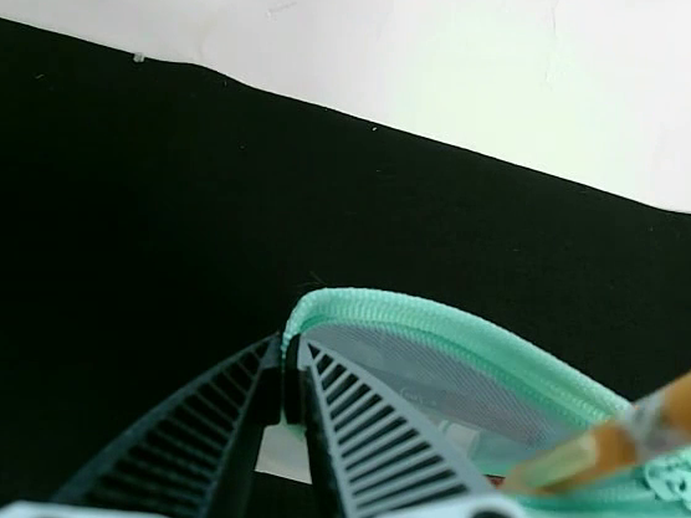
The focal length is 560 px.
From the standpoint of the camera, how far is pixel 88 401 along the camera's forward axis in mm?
230

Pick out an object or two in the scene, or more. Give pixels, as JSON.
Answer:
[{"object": "zip slider", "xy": [685, 485]}]

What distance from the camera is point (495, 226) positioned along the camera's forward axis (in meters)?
0.28

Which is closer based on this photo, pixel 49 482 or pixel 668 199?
pixel 49 482

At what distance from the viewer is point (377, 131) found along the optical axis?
0.29 metres

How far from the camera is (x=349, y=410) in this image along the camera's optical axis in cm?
10.6

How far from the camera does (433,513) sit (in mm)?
76

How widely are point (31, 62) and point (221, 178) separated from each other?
104 mm

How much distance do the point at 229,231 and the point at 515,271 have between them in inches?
5.44

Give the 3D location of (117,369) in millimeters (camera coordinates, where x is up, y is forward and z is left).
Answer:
(-47, 235, 96)

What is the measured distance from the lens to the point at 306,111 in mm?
285

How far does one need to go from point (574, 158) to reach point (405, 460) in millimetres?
269

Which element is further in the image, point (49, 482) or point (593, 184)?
point (593, 184)

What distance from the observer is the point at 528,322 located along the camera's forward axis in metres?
0.27

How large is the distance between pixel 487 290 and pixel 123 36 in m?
0.22

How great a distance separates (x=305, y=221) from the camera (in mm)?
264

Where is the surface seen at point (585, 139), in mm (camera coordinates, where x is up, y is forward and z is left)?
(67, 322, -136)
